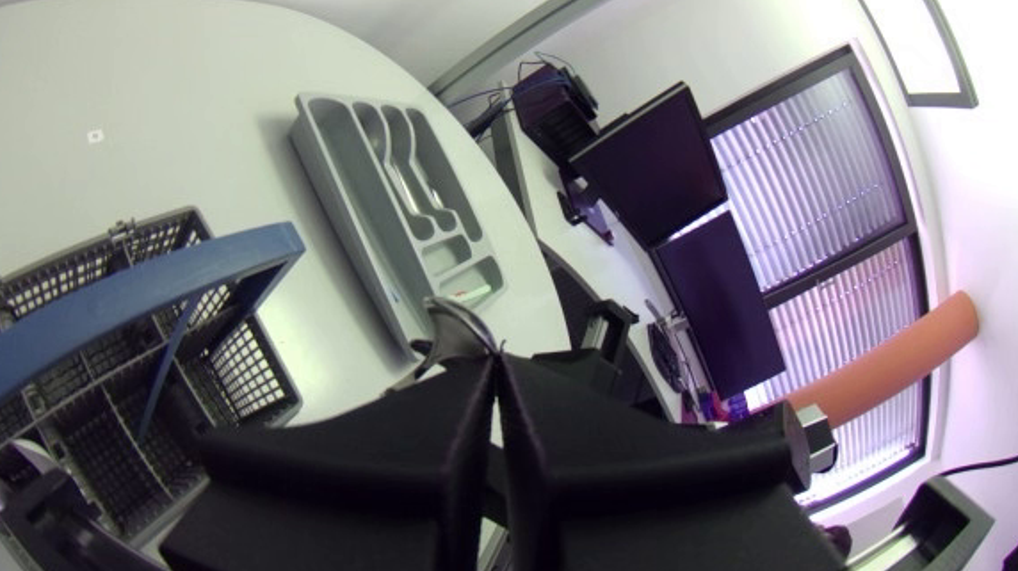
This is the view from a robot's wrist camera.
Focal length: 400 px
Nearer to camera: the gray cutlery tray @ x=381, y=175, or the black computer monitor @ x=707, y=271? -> the gray cutlery tray
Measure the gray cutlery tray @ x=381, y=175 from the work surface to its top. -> ~58 millimeters
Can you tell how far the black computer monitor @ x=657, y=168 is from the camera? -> ~1266 millimeters
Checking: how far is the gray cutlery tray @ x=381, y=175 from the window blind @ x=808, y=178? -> ~2450 millimeters
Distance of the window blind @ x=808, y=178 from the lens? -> ~1838 millimeters
